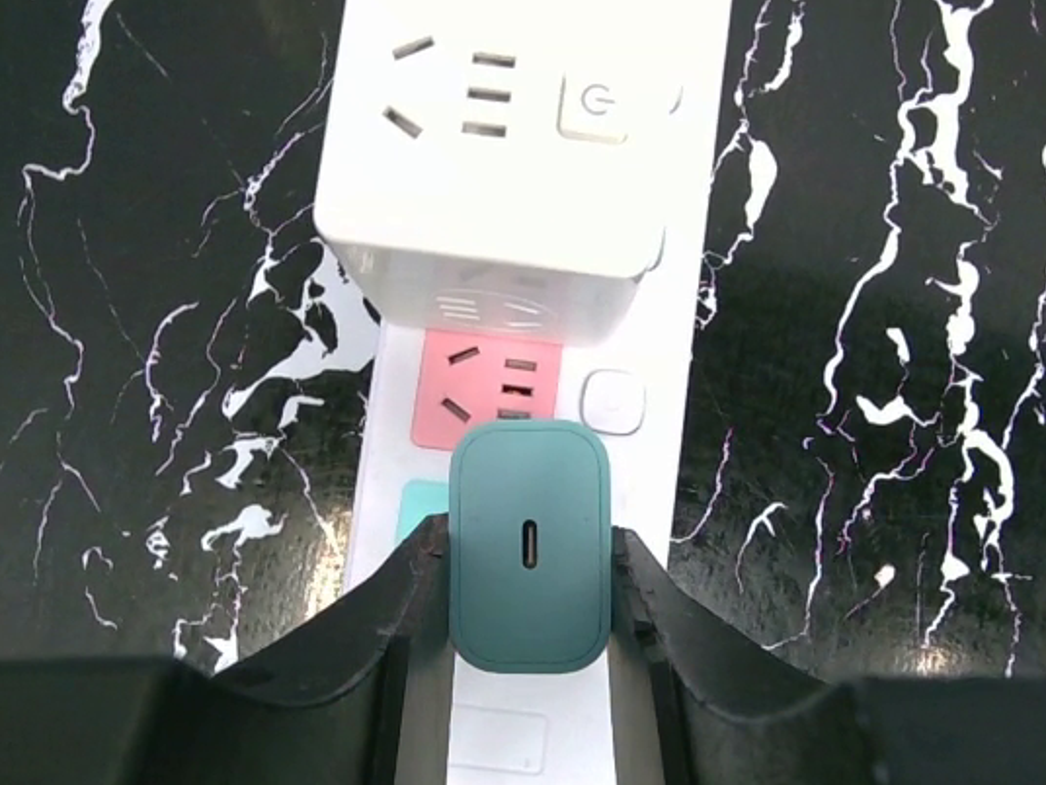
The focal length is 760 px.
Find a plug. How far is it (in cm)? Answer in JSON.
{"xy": [492, 202], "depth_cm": 12.9}
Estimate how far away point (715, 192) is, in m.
0.225
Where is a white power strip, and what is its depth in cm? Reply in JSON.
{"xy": [531, 737], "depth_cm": 18.1}
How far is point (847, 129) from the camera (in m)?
0.228
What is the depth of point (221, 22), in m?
0.220
